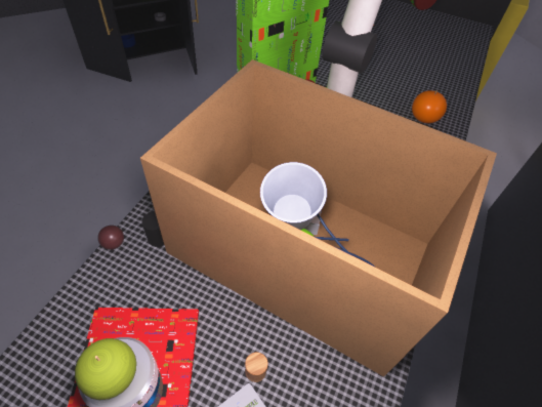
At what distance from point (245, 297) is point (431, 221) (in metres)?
0.328

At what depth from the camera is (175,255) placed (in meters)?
0.646

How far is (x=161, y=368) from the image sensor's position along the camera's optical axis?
0.534m

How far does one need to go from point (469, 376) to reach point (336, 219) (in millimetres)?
849

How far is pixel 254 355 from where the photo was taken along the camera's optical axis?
529mm

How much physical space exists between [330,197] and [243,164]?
176 mm

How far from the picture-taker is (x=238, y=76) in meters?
0.602

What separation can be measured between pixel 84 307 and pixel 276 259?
12.38 inches

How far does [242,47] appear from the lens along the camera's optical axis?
2.653 feet

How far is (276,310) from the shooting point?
0.588m

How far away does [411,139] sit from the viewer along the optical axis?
57.1 cm

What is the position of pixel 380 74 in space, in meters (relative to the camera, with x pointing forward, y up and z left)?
(1.017, 0.328, -0.279)

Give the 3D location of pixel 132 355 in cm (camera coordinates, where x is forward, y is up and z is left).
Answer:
(43.9, -16.7, 15.2)

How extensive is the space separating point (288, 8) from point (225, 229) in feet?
1.637

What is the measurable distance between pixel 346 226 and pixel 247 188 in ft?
0.644

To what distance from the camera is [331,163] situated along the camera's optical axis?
68.3cm

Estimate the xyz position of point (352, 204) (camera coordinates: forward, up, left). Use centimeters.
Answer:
(72.5, -0.2, -14.9)

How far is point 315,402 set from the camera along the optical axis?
20.82 inches
